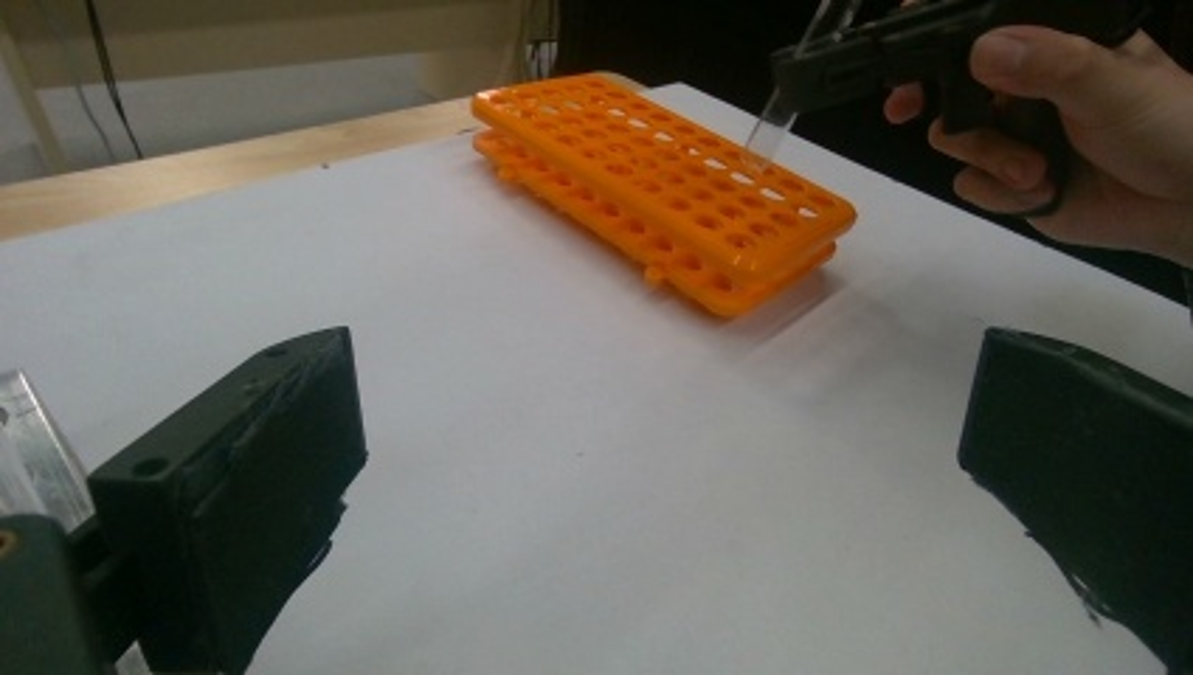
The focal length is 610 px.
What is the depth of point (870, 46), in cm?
26.2
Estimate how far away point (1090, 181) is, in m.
0.280
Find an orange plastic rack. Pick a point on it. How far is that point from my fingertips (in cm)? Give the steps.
Where the fingertips would meet: pixel (650, 348), depth ≈ 11.2 cm
Orange plastic rack: pixel (730, 229), depth ≈ 33.1 cm
Ahead = object depth - fingertip depth = 33.1 - 11.2 = 21.9 cm
Right of the fingertips ≈ 6.3 cm
Down from the fingertips ≈ -6.1 cm
Total distance = √(ahead² + right² + down²) = √(21.9² + 6.3² + (-6.1)²) = 23.6 cm
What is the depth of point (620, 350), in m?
0.318
